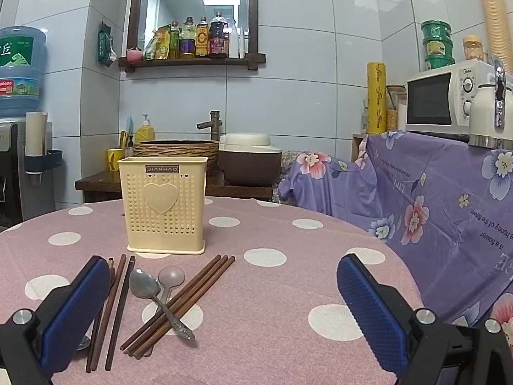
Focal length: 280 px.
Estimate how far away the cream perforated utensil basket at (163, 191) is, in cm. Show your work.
Actual size ~ 13.1 cm
Opposite edges: (124, 204), (203, 205)
Size in the image = sqrt((203 - 124)**2 + (205 - 204)**2) = 79 px
Distance from the camera = focal length * actual size / size in the image = 280 * 13.1 / 79 = 46.4 cm
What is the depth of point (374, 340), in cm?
7.1
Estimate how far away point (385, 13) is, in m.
1.20
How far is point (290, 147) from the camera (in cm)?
145.8
